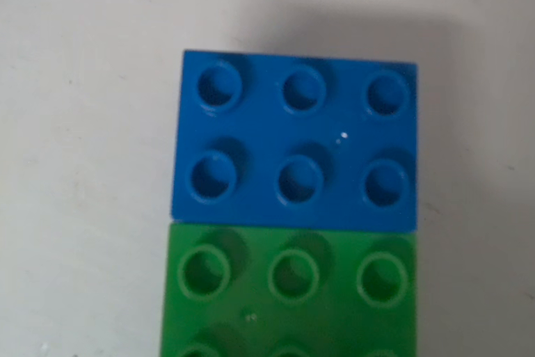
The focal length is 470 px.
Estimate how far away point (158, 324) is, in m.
0.118
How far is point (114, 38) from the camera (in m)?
0.128
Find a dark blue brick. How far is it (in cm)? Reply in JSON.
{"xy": [296, 133], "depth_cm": 8.8}
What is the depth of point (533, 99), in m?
0.133
